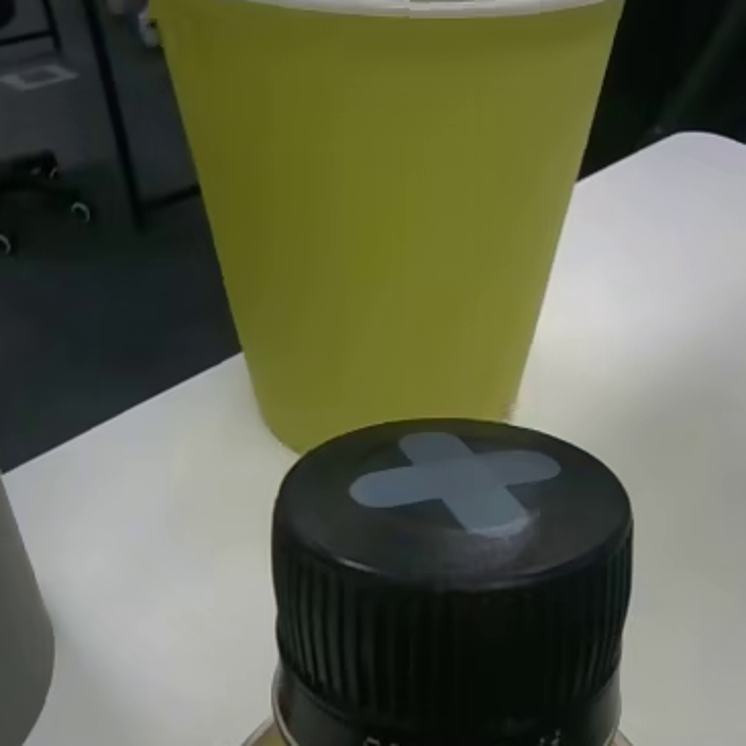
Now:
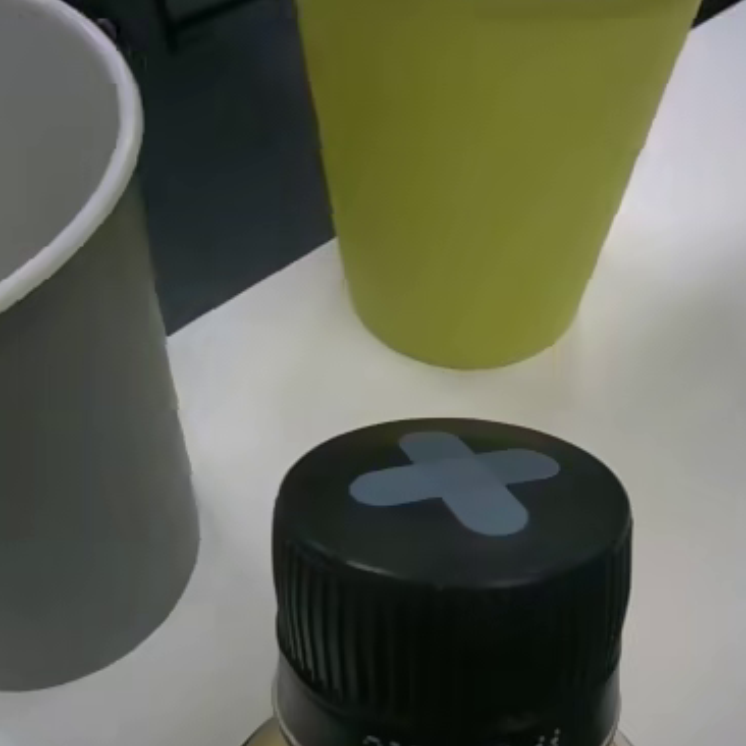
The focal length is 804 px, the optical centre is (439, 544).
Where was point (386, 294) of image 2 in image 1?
[294, 394]
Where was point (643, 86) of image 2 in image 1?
[559, 139]
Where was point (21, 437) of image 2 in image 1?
out of view
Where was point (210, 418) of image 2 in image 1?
[87, 539]
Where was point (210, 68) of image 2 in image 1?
[178, 241]
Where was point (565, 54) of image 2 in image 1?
[461, 88]
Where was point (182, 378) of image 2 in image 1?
[59, 495]
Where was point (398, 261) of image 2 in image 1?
[302, 353]
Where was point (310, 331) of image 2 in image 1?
[215, 442]
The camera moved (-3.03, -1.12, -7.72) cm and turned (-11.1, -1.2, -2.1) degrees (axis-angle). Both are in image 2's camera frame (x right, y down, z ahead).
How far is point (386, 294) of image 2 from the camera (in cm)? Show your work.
Match in image 1: (294, 394)
Lens distortion: small
Corrected for the turn = (294, 394) rotated by (11.1, 1.2, 2.1) degrees = (312, 220)
Disparity in x = 312 - 386 = -74 px
Pixels from centre = 312 - 439 = -127 px
Depth = (focal length * move right - pixels from centre * move ahead) / disparity = (804 * (-3.03) - (-127) * (-7.72)) / (-74) = (-2436.12 - 980.44) / (-74) = -3416.56 / (-74) = 46.2 cm
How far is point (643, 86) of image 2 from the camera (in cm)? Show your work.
Match in image 1: (559, 139)
Lens distortion: small
Corrected for the turn = (559, 139) rotated by (11.1, 1.2, 2.1) degrees = (613, -77)
Disparity in y = -77 - 86 = -163 px
Pixels from centre = -77 - 544 = -621 px
Depth = (focal length * move down - pixels from centre * move ahead) / disparity = (804 * (-1.12) - (-621) * (-7.72)) / (-163) = (-900.48 - 4794.12) / (-163) = -5694.6 / (-163) = 34.9 cm
